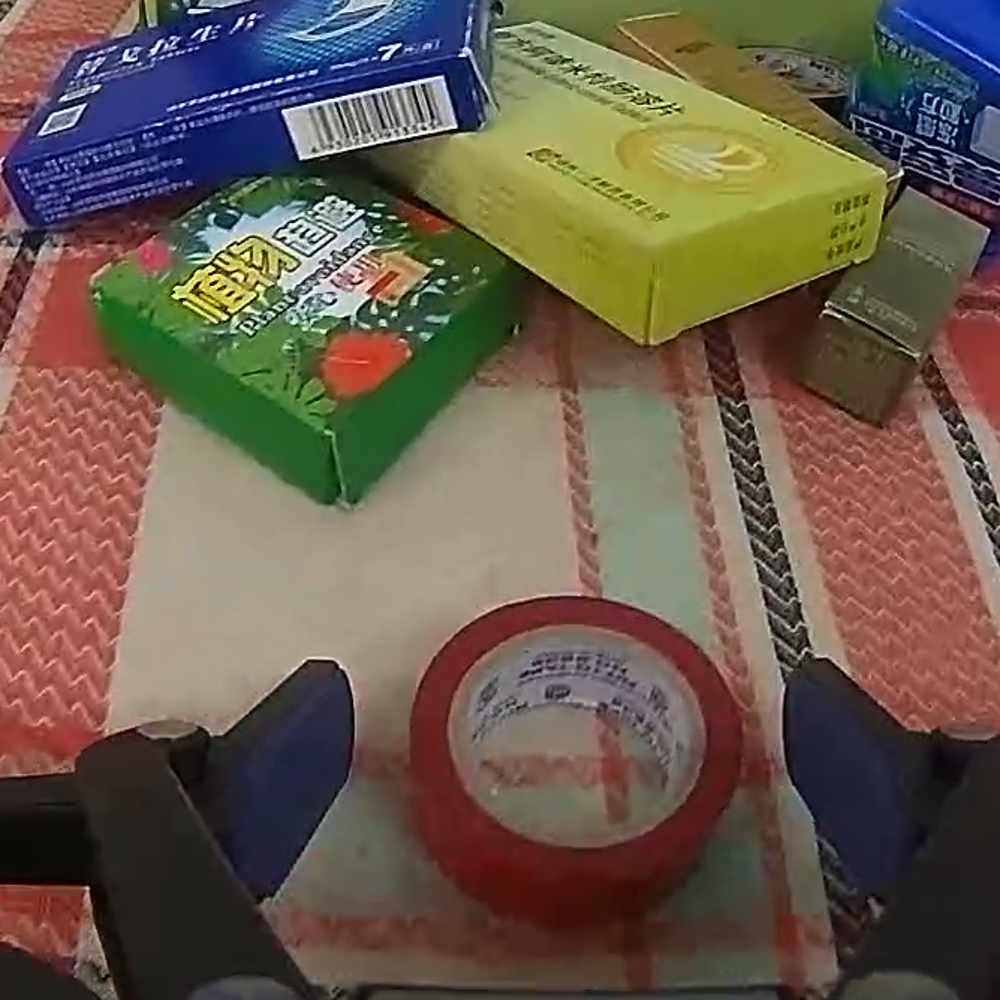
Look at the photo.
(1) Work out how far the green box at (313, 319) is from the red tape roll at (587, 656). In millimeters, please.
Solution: approx 82 mm
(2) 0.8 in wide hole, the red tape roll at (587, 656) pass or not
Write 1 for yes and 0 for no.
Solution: 0
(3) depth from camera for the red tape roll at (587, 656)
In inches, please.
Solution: I'd say 6.3 in.
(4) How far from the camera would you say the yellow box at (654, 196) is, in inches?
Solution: Close to 7.8 in.
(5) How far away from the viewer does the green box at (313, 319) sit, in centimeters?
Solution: Around 20.0 cm.
